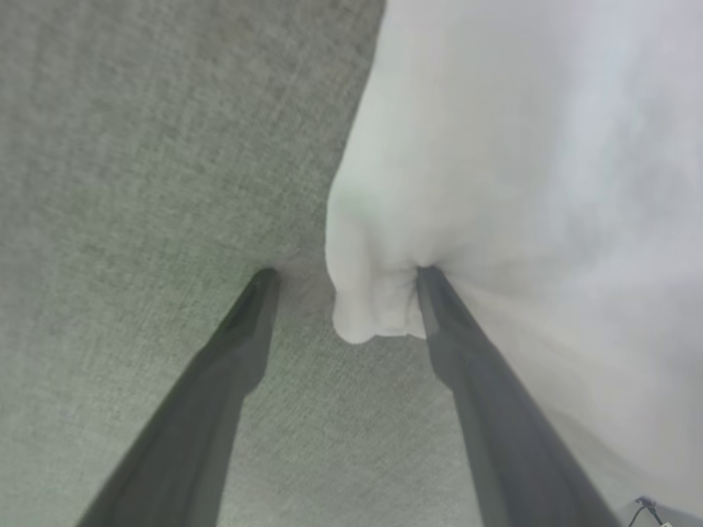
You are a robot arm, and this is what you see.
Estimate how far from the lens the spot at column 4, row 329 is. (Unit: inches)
Roughly 4 inches
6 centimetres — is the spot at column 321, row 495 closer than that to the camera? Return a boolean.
False
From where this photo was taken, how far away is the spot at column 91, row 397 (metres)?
Roughly 0.11 metres
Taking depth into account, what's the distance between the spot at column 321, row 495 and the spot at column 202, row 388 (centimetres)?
Roughly 9 centimetres
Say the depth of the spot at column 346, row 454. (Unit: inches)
Roughly 5 inches
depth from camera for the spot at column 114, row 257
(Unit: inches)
Roughly 3 inches
